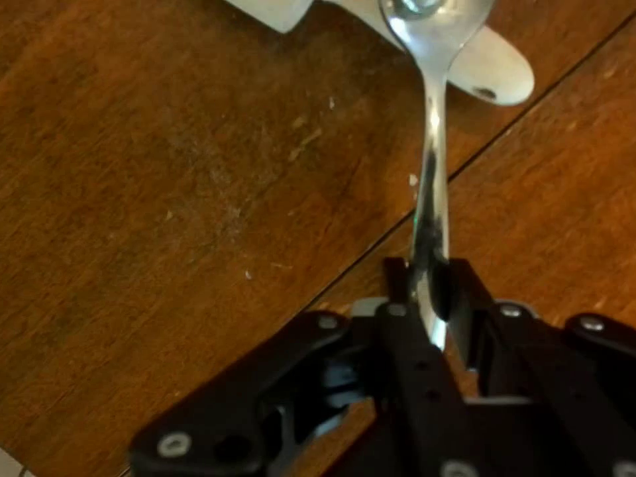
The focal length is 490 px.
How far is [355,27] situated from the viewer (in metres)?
0.210

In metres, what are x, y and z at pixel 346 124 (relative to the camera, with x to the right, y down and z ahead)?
(0.013, -0.051, 0.218)

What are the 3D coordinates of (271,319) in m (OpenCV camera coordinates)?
(-0.022, 0.039, 0.234)

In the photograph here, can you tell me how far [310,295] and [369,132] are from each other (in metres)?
0.081

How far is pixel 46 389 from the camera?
0.238 m

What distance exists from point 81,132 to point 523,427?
8.15 inches

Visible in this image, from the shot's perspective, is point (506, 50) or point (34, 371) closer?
point (506, 50)

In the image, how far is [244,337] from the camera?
0.235m

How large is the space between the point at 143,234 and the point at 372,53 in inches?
5.16

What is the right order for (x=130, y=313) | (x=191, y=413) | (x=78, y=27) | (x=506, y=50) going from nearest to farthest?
1. (x=191, y=413)
2. (x=506, y=50)
3. (x=78, y=27)
4. (x=130, y=313)

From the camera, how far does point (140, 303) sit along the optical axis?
23.1 cm

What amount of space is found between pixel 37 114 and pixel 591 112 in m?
0.247

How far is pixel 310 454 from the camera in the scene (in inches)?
9.77

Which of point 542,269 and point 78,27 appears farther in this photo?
point 542,269

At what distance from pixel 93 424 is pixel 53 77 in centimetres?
16.3

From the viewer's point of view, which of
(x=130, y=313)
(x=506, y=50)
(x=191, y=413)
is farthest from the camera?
(x=130, y=313)

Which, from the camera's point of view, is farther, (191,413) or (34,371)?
(34,371)

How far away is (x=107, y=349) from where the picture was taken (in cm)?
23.5

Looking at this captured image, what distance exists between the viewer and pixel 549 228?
0.228 metres

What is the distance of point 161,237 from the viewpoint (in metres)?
0.225

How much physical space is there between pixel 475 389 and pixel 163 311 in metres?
0.158

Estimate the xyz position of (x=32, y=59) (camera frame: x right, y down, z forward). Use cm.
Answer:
(-12.0, -7.6, 21.1)

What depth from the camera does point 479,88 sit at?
18.2 cm
